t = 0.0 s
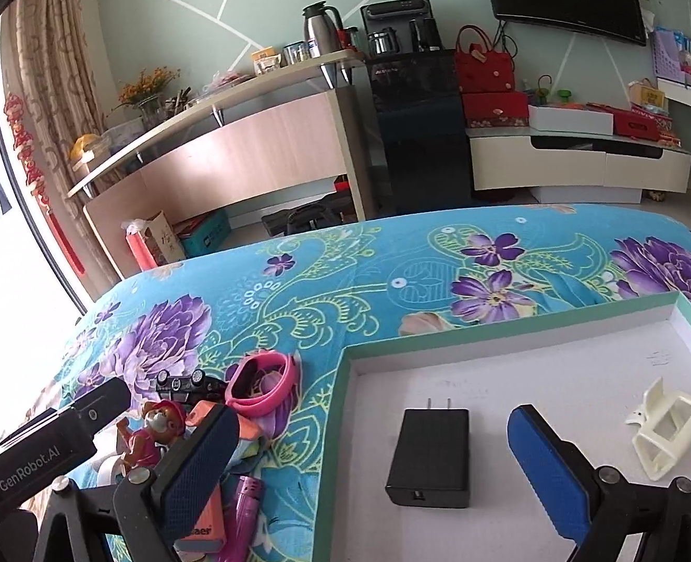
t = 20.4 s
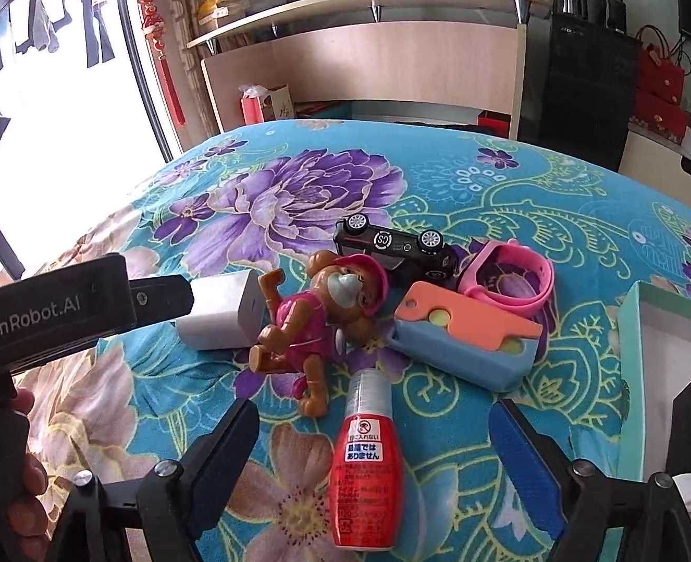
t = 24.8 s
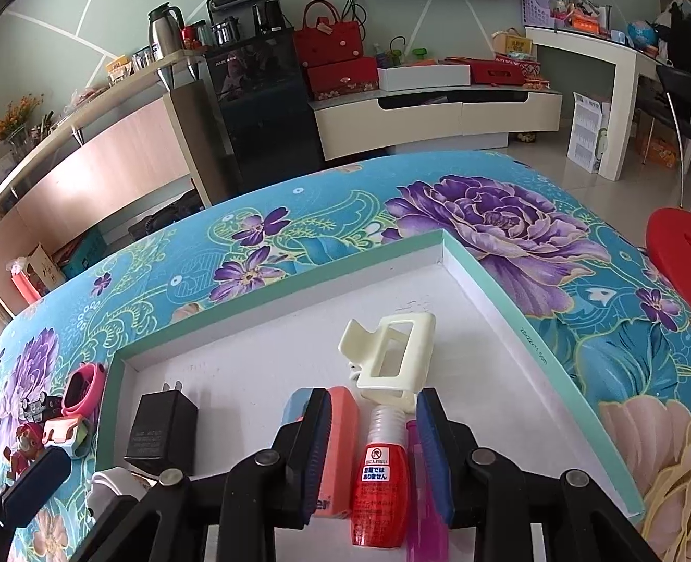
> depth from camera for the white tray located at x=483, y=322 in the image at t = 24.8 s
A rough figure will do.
0.20 metres
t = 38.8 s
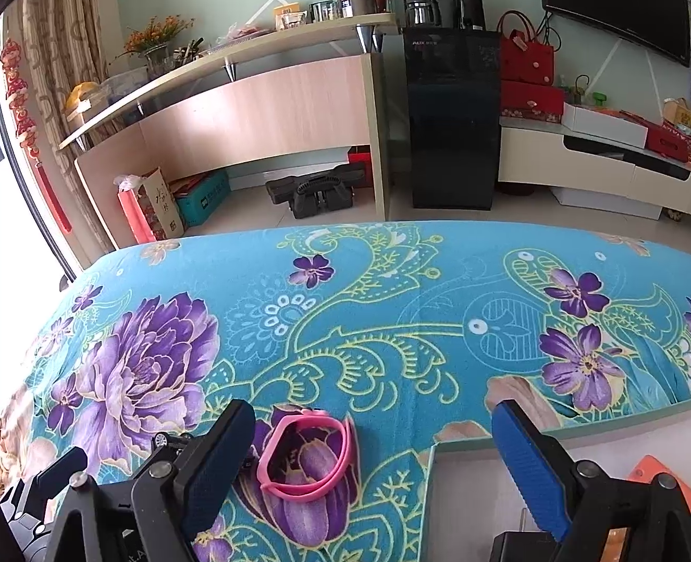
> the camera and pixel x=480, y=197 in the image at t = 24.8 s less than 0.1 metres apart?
no
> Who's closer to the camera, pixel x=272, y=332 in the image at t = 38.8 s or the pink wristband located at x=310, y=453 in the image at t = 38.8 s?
the pink wristband located at x=310, y=453 in the image at t = 38.8 s
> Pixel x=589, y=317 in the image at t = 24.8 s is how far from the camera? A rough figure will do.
0.18 metres
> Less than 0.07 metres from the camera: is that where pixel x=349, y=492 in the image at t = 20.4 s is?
no
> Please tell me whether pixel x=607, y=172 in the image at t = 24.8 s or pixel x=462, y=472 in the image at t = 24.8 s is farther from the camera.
pixel x=607, y=172 in the image at t = 24.8 s
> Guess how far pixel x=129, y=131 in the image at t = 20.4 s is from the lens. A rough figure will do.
1.19 metres
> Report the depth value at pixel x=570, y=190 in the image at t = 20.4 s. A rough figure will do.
0.23 metres
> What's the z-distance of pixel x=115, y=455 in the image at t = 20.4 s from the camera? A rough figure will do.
0.12 metres
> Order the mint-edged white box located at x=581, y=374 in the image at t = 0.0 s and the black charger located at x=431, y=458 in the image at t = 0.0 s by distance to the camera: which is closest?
the black charger
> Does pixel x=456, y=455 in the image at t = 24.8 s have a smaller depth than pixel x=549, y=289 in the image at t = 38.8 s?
yes
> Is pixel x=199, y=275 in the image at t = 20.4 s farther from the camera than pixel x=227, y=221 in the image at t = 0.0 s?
no
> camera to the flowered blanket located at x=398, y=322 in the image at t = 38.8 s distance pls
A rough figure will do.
0.24 metres
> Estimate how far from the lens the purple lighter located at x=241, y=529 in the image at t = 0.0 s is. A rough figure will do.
0.14 metres
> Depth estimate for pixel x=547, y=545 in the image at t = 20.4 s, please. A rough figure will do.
0.07 metres
